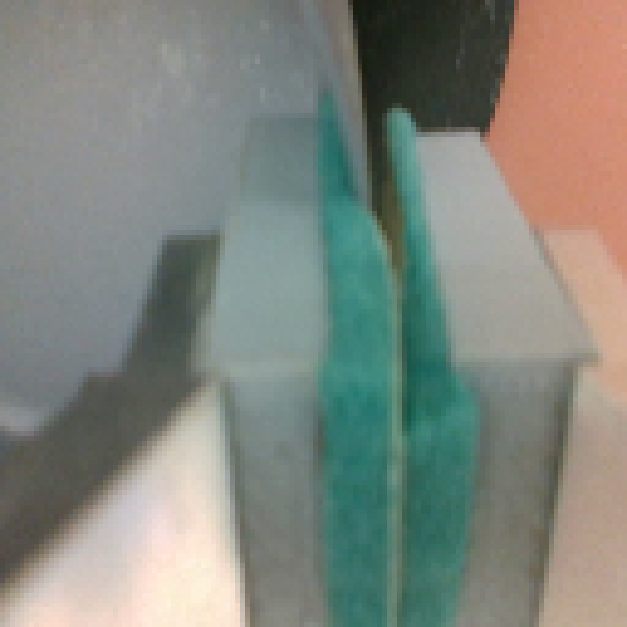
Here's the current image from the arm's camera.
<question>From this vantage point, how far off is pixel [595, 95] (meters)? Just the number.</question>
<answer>0.14</answer>
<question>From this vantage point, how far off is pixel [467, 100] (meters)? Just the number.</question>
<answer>0.12</answer>
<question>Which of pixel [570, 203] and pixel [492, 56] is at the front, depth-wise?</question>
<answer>pixel [492, 56]</answer>
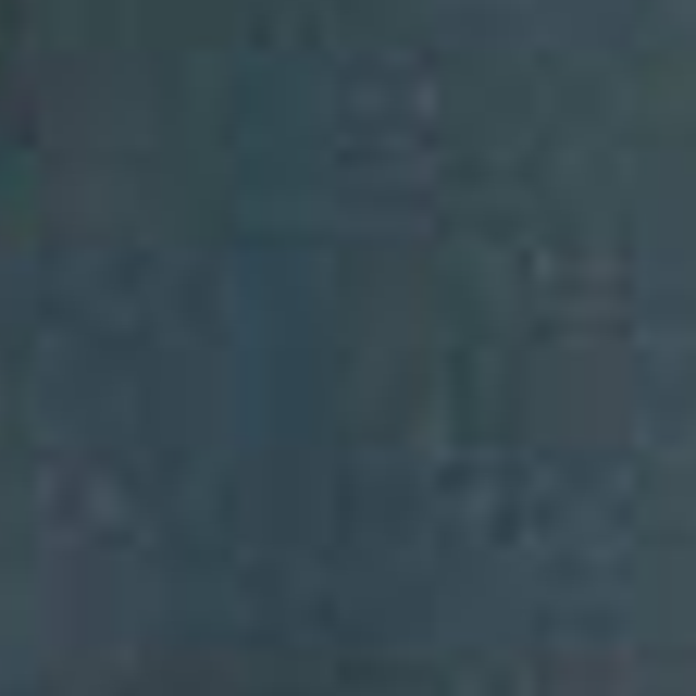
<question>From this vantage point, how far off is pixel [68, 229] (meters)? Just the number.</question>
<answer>0.27</answer>
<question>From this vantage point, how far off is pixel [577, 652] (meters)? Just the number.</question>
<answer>0.32</answer>
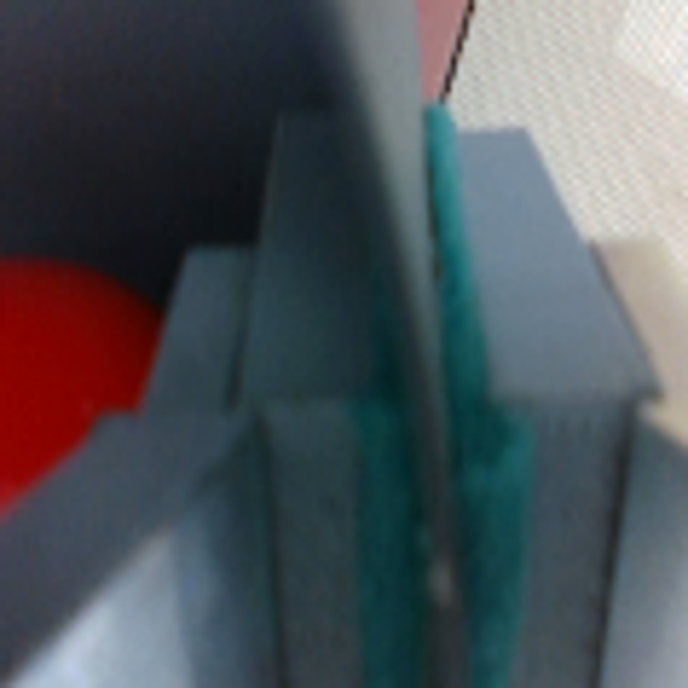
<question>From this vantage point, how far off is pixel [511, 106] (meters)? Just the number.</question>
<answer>0.20</answer>
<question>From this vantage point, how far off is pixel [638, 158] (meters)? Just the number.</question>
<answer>0.21</answer>
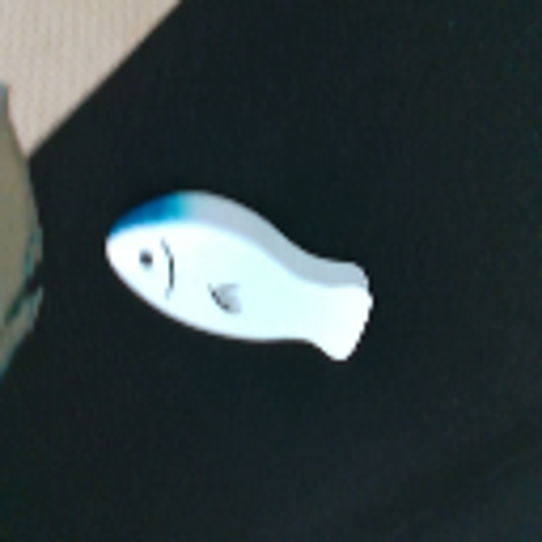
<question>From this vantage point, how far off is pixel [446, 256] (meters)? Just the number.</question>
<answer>0.18</answer>
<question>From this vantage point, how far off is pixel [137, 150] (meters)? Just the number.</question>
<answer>0.17</answer>
